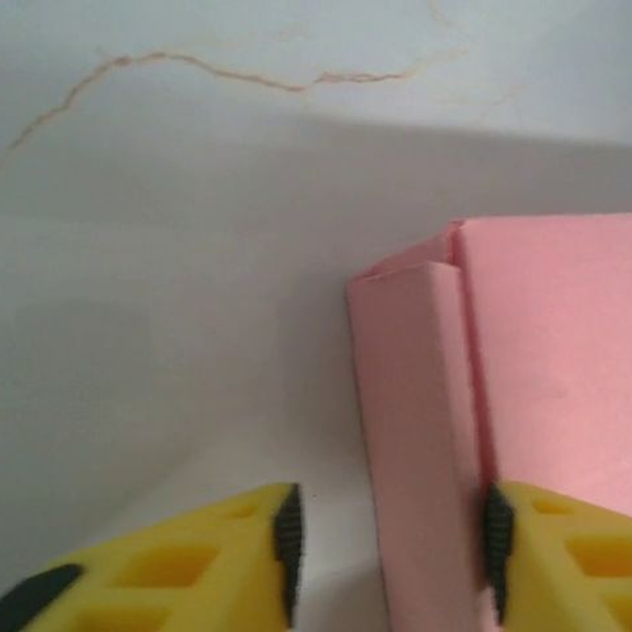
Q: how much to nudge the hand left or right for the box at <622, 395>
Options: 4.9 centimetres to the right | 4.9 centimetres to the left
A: 4.9 centimetres to the right
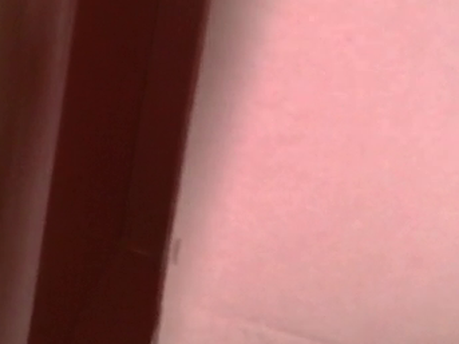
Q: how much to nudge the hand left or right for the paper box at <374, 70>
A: 1.7 centimetres to the right
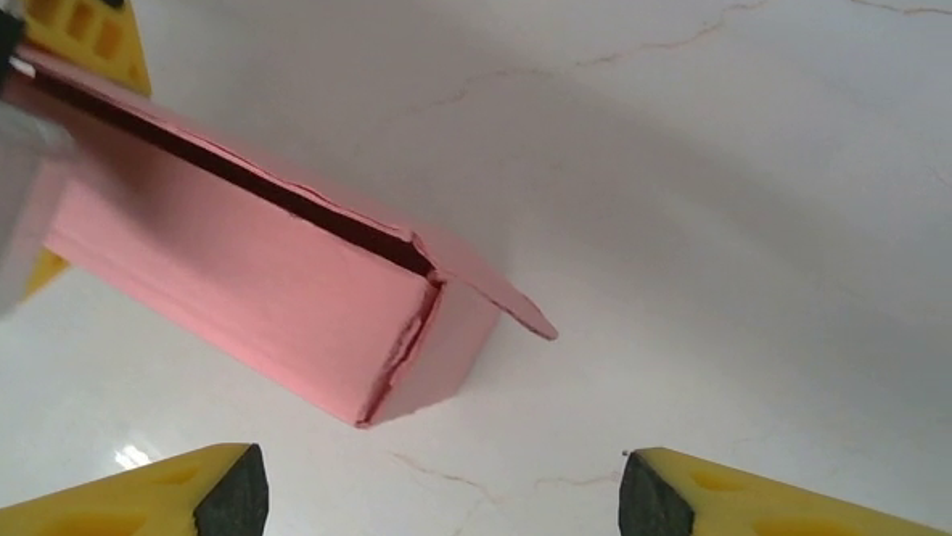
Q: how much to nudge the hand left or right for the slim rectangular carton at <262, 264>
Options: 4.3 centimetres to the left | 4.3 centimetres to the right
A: 4.3 centimetres to the left
